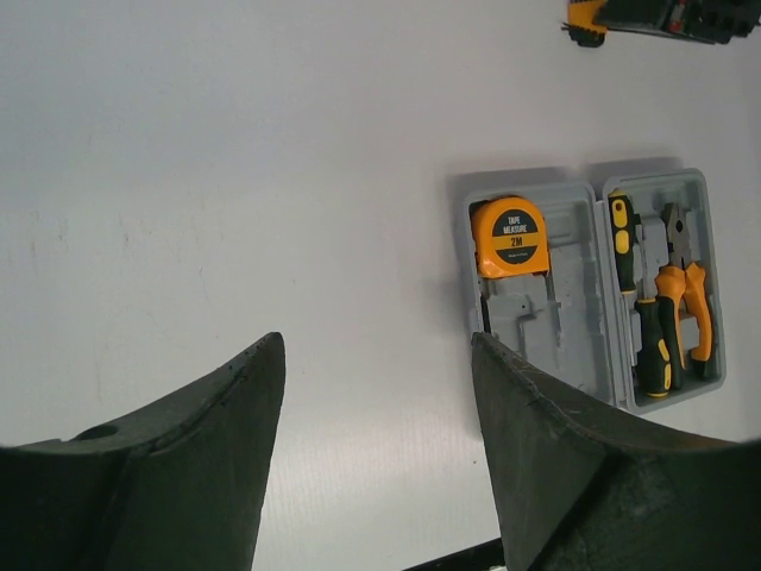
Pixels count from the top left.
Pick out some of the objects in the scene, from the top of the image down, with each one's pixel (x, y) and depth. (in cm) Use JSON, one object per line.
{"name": "orange tape measure", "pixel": [509, 233], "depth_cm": 33.9}
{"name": "black and yellow screwdriver", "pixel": [683, 277], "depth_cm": 40.1}
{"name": "gray plastic tool case", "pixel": [576, 326], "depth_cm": 37.8}
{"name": "black and yellow screwdriver", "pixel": [653, 369], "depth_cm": 39.1}

